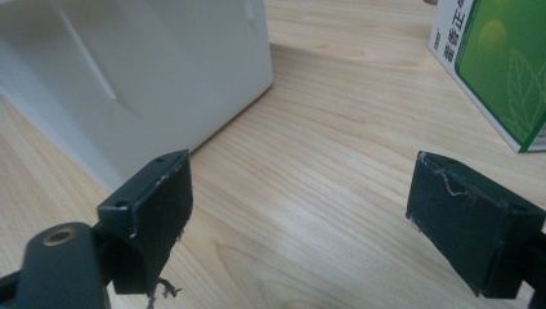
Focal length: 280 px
I'd like to know which is nearer the camera: the spot at (362, 268) or the spot at (510, 65).
spot at (362, 268)
Say the depth of the spot at (143, 19). (in centimetres) Just the number.
13.6
Find the distance between the spot at (370, 202) and the camera. (in centimetres) Just the number.
15.4
